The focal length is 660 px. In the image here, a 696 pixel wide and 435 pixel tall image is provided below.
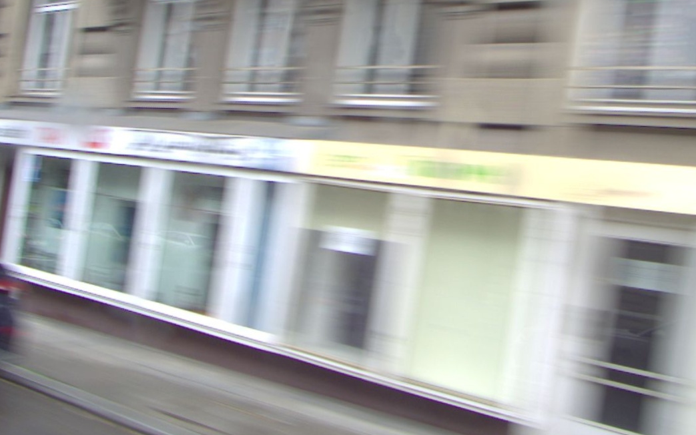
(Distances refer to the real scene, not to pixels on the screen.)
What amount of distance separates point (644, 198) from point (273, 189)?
3637 millimetres

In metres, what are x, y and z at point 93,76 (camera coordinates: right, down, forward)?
(-3.33, -1.77, 9.02)

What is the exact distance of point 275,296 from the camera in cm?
632

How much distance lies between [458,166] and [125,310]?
4.31 metres

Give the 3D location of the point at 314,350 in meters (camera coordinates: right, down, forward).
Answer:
(-0.32, 1.25, 6.39)

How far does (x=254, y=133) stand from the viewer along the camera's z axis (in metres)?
6.79

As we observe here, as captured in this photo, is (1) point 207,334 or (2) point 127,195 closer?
(1) point 207,334

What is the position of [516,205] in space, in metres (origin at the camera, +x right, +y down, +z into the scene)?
(1.31, -0.09, 5.06)

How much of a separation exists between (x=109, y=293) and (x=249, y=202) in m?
2.28

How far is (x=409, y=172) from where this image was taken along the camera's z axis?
5607 millimetres

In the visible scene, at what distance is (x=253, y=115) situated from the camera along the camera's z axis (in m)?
7.34

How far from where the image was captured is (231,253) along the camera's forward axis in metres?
6.74

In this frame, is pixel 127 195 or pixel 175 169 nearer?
pixel 175 169

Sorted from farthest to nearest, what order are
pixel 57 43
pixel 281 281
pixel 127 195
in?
pixel 57 43 → pixel 127 195 → pixel 281 281

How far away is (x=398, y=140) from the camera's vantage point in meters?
6.30

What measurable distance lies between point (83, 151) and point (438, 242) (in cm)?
477

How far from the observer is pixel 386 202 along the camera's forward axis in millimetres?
6108

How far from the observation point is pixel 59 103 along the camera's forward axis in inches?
364

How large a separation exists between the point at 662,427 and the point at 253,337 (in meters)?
8.72

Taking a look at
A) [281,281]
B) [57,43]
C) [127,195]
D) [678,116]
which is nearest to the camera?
[678,116]

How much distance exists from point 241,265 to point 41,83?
5.82m

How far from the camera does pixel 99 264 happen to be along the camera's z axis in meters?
8.43

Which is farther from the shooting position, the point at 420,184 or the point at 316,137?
the point at 316,137
